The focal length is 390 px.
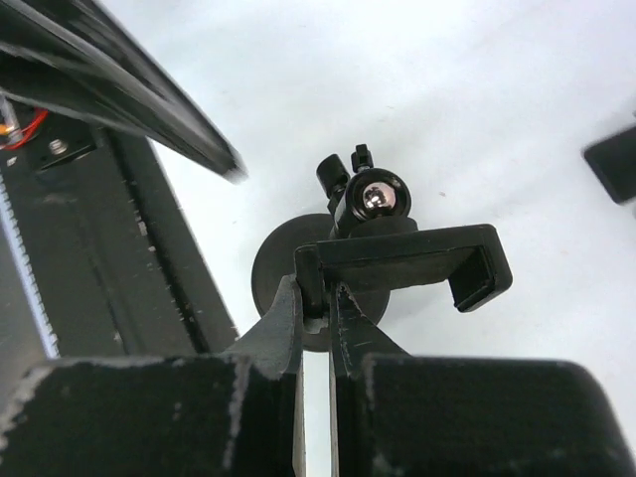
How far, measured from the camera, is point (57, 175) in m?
0.41

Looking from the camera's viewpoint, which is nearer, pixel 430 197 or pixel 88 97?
pixel 88 97

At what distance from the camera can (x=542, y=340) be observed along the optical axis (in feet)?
1.20

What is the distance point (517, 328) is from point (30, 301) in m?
0.48

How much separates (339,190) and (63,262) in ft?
1.14

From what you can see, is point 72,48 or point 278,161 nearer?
point 72,48

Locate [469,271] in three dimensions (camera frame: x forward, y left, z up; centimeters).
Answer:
(13.5, -5.1, -1.1)

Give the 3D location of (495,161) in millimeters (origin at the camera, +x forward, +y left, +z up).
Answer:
(411, -184, 85)

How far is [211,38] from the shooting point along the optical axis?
1.498ft

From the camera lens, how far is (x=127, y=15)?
0.47m

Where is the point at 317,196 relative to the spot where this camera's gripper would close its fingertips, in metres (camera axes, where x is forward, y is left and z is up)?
(0.256, 0.004, 0.064)

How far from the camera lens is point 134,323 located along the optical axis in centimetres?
37.4

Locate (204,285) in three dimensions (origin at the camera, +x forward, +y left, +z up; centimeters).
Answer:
(38.7, 11.8, -4.4)

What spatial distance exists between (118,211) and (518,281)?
0.41 metres

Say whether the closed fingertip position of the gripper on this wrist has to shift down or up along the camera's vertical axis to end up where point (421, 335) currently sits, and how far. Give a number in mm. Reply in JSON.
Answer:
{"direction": "down", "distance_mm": 73}

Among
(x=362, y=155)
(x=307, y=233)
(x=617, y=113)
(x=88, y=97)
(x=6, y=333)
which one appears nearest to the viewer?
(x=88, y=97)

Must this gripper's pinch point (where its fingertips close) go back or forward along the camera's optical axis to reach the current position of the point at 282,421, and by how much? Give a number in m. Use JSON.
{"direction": "back", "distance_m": 0.095}

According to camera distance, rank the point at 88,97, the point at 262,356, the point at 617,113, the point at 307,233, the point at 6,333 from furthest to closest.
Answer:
1. the point at 617,113
2. the point at 6,333
3. the point at 307,233
4. the point at 88,97
5. the point at 262,356

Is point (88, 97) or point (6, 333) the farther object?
point (6, 333)

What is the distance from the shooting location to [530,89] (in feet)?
1.41

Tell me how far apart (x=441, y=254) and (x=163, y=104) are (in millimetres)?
93

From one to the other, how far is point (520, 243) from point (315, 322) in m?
0.35

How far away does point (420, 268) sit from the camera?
0.14 metres

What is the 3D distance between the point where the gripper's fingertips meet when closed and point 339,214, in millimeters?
31

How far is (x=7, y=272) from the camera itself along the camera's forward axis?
391mm

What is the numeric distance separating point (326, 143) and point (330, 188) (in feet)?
0.82

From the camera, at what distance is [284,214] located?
402mm
